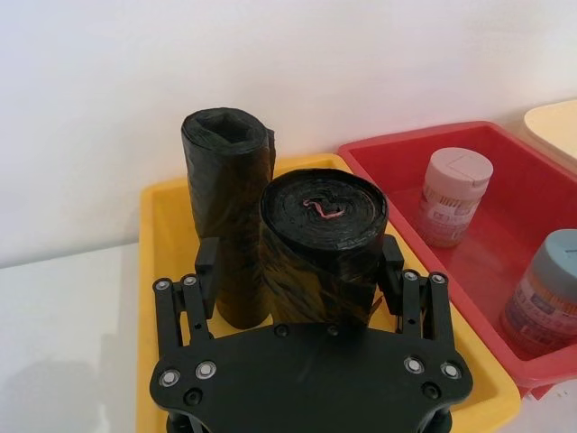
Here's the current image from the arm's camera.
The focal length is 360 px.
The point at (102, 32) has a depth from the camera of 0.228 m.
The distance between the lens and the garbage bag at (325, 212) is 0.131 m.
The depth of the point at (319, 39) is 0.281 m.
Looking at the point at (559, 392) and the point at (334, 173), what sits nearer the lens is the point at (334, 173).
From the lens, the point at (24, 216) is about 0.303 m away.
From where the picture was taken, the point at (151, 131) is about 0.286 m away.
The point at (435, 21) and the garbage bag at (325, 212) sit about 0.271 m from each other.
